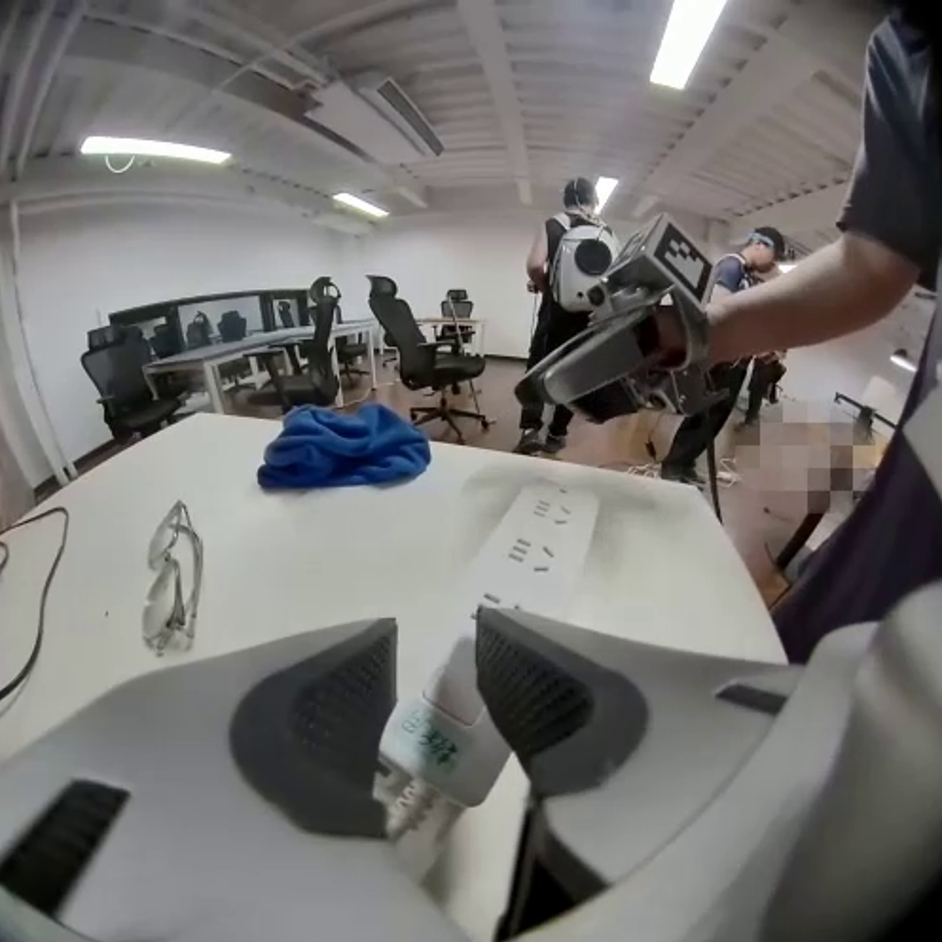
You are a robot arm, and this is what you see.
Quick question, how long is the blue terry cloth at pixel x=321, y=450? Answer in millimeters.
152
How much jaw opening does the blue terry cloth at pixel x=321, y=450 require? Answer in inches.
2.6
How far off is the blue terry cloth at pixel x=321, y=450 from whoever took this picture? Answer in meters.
0.242
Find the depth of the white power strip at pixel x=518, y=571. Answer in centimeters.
17.9
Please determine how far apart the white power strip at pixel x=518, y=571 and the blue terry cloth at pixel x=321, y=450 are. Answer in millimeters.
188
